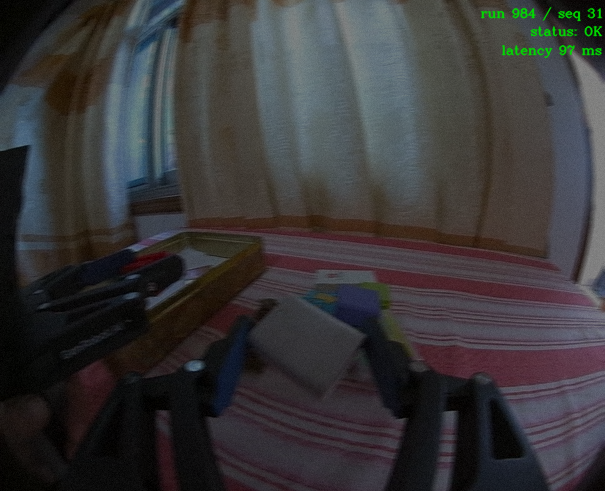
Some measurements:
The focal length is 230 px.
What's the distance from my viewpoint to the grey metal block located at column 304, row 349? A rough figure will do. 4 in
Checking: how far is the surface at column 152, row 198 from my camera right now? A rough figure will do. 31 in
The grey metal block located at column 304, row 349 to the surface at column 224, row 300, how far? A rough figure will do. 8 in
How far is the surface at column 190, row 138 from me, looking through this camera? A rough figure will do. 22 in
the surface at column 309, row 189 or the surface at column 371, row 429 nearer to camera The surface at column 371, row 429
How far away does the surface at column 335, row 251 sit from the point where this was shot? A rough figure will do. 18 in
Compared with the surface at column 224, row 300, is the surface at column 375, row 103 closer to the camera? No
